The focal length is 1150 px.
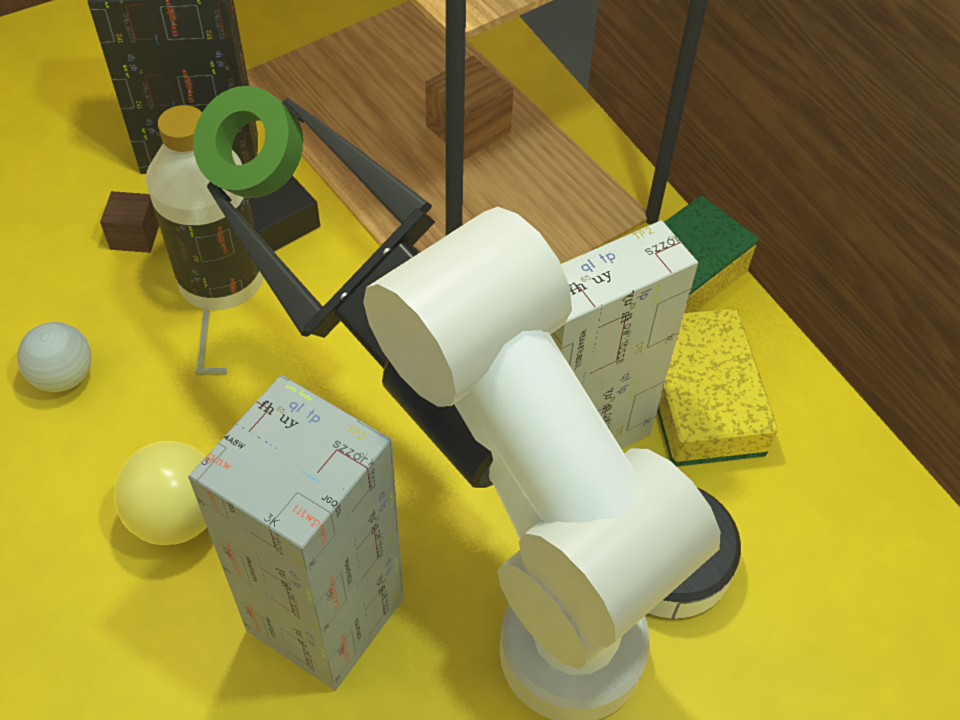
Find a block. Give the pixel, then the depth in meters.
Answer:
(129, 222), 0.875 meters

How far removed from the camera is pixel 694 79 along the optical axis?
135.5cm

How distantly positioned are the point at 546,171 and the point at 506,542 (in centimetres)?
33.7

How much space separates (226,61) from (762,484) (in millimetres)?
498

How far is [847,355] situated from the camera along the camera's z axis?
1.31 meters

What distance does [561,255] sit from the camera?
35.50 inches

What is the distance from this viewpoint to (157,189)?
2.557 feet

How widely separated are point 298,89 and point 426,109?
0.12 m

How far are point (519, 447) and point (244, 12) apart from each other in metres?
0.68

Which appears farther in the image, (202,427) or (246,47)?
(246,47)

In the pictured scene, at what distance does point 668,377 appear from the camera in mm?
801

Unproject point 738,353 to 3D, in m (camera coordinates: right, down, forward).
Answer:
(0.183, -0.005, 0.814)

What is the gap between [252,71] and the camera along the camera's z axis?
1014mm

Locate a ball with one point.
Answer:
(54,357)

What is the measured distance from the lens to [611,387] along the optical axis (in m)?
0.72

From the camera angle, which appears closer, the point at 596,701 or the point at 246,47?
the point at 596,701

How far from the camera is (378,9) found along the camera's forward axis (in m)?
1.07

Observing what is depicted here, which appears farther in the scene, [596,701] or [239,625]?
[239,625]

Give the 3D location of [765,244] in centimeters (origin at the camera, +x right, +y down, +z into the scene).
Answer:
(33.8, -13.7, 136.4)
